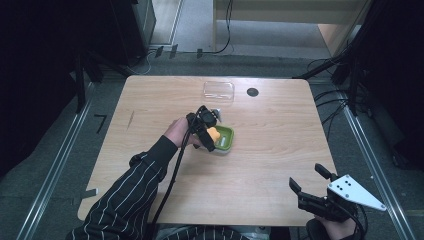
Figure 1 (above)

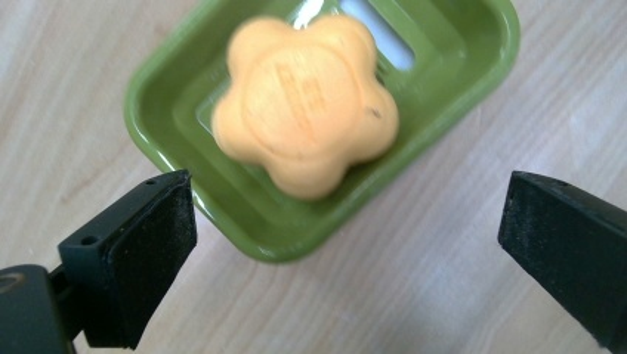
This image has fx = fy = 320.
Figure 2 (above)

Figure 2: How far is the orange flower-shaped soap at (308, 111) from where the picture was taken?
The camera is 3.9 inches from the orange flower-shaped soap at (308, 111).
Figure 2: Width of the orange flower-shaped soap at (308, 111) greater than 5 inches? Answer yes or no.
No.
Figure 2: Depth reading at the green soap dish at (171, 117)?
It's roughly 5.1 inches from the lens.
